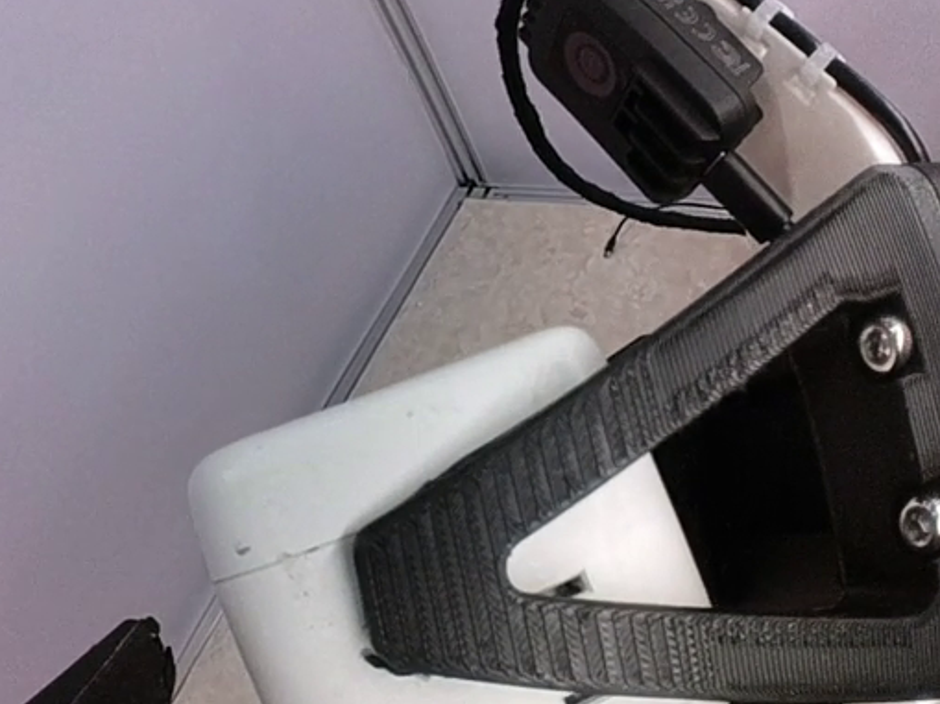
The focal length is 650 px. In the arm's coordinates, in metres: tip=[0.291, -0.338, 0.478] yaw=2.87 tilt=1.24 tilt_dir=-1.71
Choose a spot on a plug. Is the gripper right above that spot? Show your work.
Plug: at (279, 497)
Going straight down, the gripper lands at: (418, 655)
Error right in the image ≈ 0.004 m
Error up in the image ≈ 0.005 m
Image right, in the arm's axes = (cos(yaw), sin(yaw)) = (cos(2.87), sin(2.87)) = (-0.963, 0.268)
Image up, in the arm's axes = (-sin(yaw), cos(yaw)) = (-0.268, -0.963)
Move = error right × image right + error up × image up = 0.004 × (-0.963, 0.268) + 0.005 × (-0.268, -0.963) = (-0.005, -0.004) m
Target = tip + move = (0.291, -0.338) + (-0.005, -0.004) = (0.286, -0.342) m
Length of the move = √((-0.005)² + (-0.004)²) = 0.006 m
Lined up (within 0.02 m)? 0.006 < 0.02, so yes
